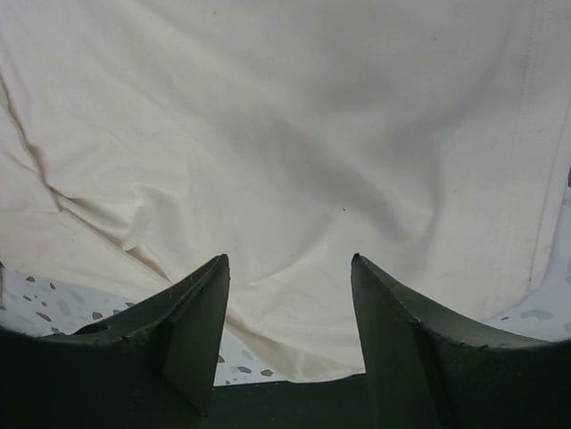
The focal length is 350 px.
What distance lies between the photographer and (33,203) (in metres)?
0.29

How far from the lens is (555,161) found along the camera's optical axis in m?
0.18

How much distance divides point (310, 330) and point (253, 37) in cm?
23.5

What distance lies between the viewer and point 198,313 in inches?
3.87

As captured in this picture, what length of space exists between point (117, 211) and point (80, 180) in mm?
34

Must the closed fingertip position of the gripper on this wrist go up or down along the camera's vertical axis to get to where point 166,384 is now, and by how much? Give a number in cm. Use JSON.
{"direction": "down", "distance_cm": 1.7}

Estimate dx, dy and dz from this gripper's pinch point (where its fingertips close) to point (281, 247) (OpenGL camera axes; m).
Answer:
(-0.007, -0.002, -0.111)

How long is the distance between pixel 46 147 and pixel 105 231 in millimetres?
78

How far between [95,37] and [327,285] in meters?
0.22

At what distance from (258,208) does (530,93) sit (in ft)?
0.55

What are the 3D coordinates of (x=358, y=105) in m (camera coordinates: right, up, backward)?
(0.035, 0.062, -0.188)

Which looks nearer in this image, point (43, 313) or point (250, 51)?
point (250, 51)

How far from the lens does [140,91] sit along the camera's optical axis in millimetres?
211

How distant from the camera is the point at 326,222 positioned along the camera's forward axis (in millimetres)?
238

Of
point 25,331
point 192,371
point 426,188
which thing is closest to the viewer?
point 192,371

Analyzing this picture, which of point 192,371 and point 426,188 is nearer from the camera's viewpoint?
point 192,371

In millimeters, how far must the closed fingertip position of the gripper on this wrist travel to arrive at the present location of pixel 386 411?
70

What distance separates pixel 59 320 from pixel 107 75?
1.053ft

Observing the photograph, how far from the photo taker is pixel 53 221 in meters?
0.30

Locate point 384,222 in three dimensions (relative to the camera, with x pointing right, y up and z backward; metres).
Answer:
(0.059, -0.001, -0.228)

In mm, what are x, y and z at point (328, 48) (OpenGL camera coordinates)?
(18, 86, -175)

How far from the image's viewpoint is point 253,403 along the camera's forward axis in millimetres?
407

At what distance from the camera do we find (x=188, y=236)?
0.901ft

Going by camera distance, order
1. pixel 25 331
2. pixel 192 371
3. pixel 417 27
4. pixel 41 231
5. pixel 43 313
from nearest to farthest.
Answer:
pixel 192 371, pixel 417 27, pixel 41 231, pixel 43 313, pixel 25 331

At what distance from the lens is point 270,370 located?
0.36 metres

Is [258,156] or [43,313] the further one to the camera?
[43,313]

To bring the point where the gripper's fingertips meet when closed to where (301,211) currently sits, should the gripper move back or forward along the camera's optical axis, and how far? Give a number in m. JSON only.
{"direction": "forward", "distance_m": 0.088}
